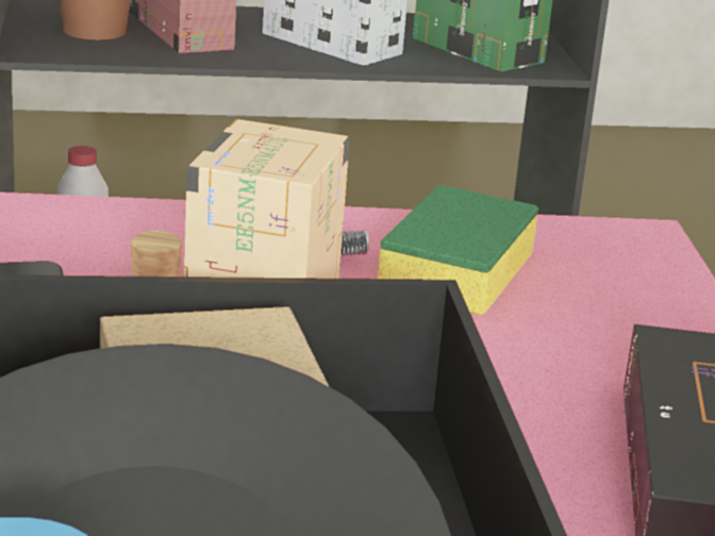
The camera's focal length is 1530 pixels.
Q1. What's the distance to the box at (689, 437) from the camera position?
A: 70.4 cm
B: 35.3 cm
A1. A: 70.4 cm

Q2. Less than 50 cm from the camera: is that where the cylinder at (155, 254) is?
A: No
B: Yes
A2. A: No

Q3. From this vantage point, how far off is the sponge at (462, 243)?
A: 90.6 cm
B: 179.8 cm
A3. A: 90.6 cm

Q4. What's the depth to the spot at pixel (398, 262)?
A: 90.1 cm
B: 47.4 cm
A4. A: 90.1 cm

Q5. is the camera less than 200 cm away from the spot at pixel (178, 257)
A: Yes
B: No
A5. A: Yes

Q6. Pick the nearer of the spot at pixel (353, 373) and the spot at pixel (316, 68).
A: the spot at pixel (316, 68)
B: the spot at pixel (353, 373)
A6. B: the spot at pixel (353, 373)

